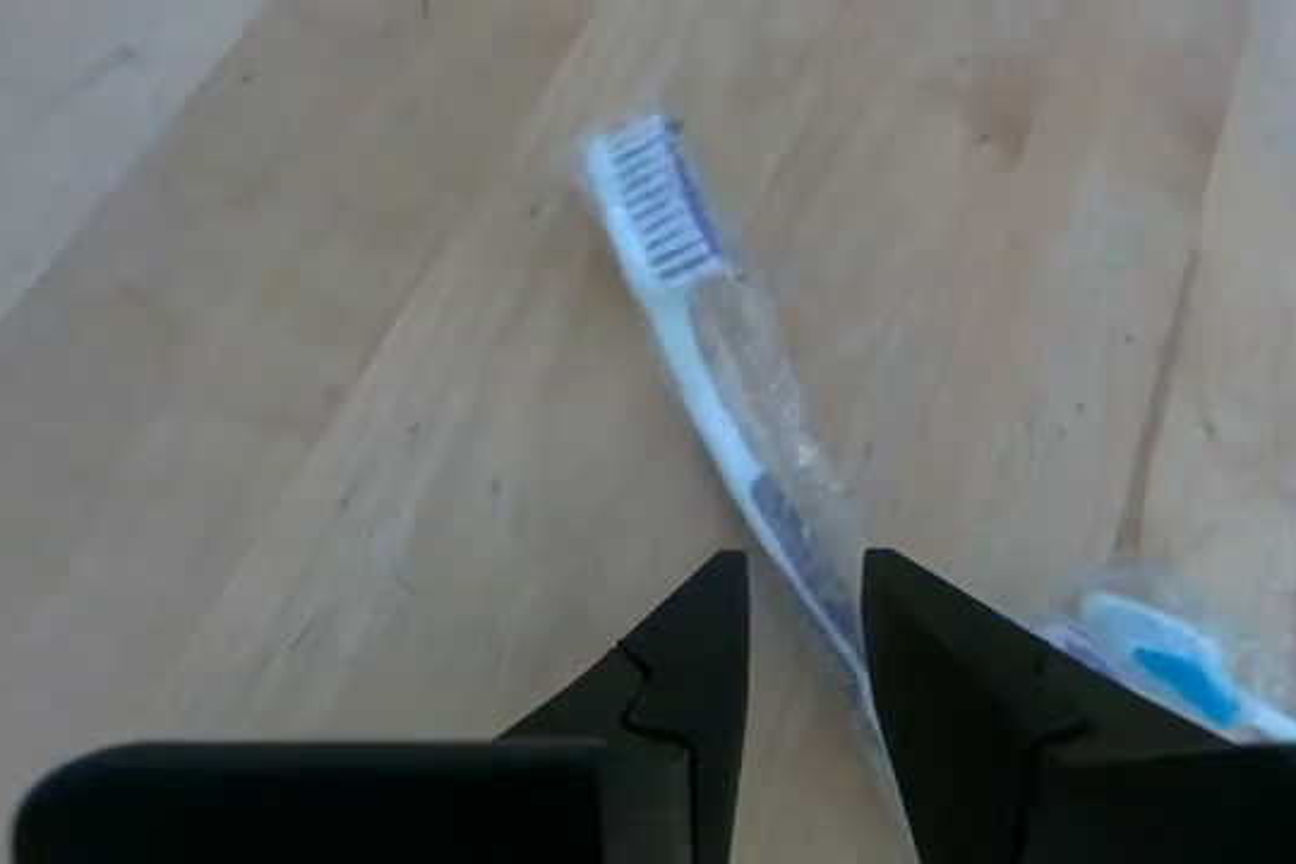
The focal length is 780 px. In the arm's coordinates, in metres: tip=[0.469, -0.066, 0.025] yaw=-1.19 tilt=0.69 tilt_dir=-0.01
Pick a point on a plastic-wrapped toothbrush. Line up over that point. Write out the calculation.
Plastic-wrapped toothbrush: at (702, 361)
Going straight down, the gripper lands at: (746, 590)
Offset right in the image ≈ -0.009 m
Offset up in the image ≈ 0.039 m
Image right, in the arm's axes = (cos(yaw), sin(yaw)) = (cos(-1.19), sin(-1.19)) = (0.372, -0.928)
Image up, in the arm's axes = (-sin(yaw), cos(yaw)) = (0.928, 0.372)
Move = offset right · image right + offset up · image up = -0.009 · (0.372, -0.928) + 0.039 · (0.928, 0.372) = (0.033, 0.023) m
Target = tip + move = (0.469, -0.066) + (0.033, 0.023) = (0.502, -0.043) m
Length of the move = √(0.033² + 0.023²) = 0.040 m
Lined up to begin with (within 0.02 m)? 0.040 ≥ 0.02, so no
